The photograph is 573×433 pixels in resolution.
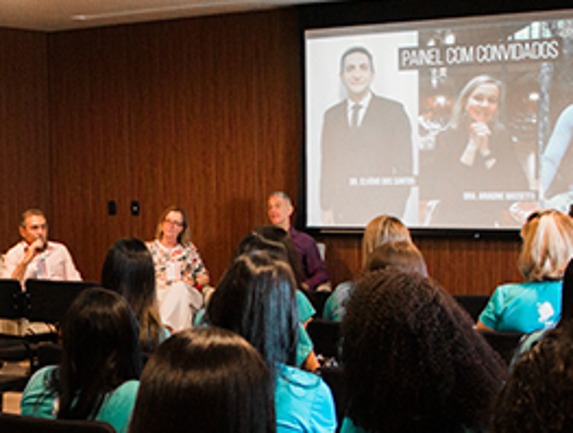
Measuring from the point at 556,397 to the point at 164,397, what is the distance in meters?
0.55

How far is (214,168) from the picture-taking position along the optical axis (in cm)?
1053

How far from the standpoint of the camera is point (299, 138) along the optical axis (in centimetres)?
1013

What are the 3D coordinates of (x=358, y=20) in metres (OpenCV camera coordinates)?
(0.60, -1.66, 9.62)

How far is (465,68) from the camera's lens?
935 cm

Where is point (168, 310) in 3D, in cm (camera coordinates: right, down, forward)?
(-74, 59, 692)

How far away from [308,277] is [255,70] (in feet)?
6.66

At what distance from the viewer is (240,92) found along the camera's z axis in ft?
34.0

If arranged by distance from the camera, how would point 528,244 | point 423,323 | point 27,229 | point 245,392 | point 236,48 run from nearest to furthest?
point 245,392
point 423,323
point 528,244
point 27,229
point 236,48

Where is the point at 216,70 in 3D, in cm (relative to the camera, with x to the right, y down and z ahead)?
(-66, -137, 1047)

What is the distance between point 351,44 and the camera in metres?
9.72

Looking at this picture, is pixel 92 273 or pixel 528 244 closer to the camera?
pixel 528 244

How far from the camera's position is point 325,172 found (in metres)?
9.99

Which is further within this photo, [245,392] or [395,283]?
[395,283]

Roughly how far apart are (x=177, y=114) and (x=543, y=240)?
633cm

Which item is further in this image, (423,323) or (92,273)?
(92,273)

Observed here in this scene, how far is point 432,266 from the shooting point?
9699 millimetres

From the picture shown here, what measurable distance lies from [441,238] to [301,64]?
1963 mm

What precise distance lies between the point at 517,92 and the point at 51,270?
399 centimetres

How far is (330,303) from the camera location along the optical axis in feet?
18.2

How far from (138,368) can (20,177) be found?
8304mm

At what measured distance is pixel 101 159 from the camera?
11.1 m

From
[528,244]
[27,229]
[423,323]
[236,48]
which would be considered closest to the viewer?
[423,323]
